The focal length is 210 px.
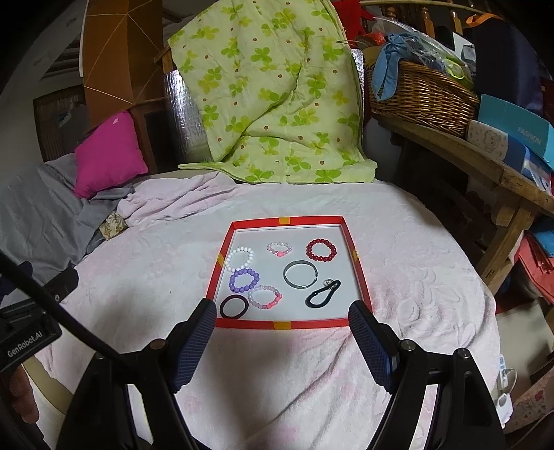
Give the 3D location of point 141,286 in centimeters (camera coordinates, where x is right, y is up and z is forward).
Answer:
(-31.3, -9.6, 39.8)

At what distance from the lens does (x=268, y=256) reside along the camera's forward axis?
43.1 centimetres

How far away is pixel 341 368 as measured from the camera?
252mm

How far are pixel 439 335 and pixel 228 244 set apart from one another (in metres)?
0.458

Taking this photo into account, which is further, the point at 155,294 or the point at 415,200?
the point at 415,200

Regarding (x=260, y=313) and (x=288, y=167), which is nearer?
(x=260, y=313)

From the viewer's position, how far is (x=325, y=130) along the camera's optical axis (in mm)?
808

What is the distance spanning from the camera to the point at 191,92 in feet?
2.534

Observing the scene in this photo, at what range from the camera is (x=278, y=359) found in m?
0.273

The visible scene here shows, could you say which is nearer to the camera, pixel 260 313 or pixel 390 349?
pixel 390 349

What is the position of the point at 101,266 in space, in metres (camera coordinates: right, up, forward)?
(-0.537, -0.068, 0.466)

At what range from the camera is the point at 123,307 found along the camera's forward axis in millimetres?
351

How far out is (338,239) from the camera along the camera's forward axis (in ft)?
1.501

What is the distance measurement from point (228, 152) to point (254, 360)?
0.914m

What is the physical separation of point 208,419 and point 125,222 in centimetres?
73.5

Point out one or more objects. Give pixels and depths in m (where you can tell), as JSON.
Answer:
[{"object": "grey ring", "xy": [300, 273]}, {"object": "shallow red-rimmed tray", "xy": [284, 324], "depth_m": 0.297}, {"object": "wicker basket", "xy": [422, 97], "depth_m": 0.432}, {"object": "green clover quilt", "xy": [274, 90], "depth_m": 0.746}, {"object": "black hair tie", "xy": [234, 307]}, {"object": "black clip", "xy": [323, 293], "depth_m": 0.353}]

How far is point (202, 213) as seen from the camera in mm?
651

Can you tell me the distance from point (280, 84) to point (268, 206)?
23.48 inches
